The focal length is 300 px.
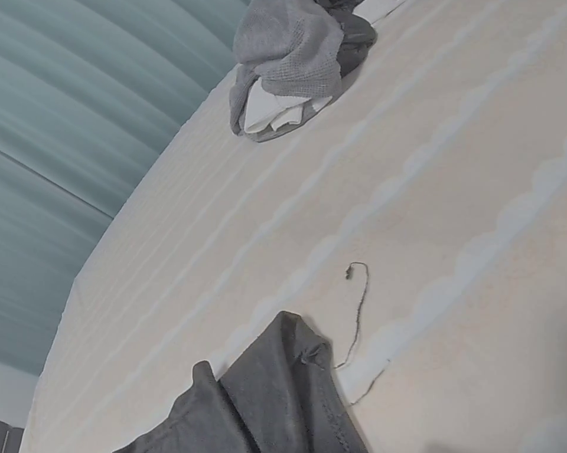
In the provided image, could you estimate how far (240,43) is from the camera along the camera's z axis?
0.401 m

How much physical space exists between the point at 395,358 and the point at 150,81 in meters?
1.458

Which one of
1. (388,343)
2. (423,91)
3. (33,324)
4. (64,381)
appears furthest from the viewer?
(33,324)

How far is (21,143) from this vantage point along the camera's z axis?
3.753 ft

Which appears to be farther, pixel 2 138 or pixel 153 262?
pixel 2 138

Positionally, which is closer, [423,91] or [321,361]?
[321,361]

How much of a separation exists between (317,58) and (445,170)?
201 mm

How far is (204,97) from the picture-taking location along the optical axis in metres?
1.350

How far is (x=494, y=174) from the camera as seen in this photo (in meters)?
0.153

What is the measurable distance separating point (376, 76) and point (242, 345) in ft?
0.937

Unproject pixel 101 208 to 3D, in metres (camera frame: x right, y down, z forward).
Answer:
(-0.913, -0.133, 1.425)

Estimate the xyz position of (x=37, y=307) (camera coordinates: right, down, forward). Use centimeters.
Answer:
(-159.9, 43.7, 155.6)

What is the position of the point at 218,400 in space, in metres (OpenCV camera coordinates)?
(-0.038, 0.104, 0.161)

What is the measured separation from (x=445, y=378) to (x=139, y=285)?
1.487 feet

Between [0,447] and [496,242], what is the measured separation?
2.558m

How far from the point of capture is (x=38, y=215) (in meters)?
1.322

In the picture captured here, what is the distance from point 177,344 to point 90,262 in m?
1.161

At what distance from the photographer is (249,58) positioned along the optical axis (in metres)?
0.391

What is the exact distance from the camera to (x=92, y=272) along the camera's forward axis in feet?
3.182

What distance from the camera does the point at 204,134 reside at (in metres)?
0.766

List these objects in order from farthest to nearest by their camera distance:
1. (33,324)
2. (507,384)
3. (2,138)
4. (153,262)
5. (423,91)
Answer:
(33,324) > (2,138) > (153,262) > (423,91) > (507,384)

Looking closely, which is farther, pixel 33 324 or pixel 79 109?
pixel 33 324

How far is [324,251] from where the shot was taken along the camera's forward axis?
205 millimetres
